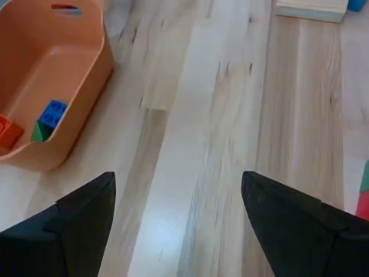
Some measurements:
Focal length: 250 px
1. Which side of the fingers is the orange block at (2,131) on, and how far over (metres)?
Left: 0.195 metres.
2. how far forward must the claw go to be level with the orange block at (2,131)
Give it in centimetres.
18.6 centimetres.
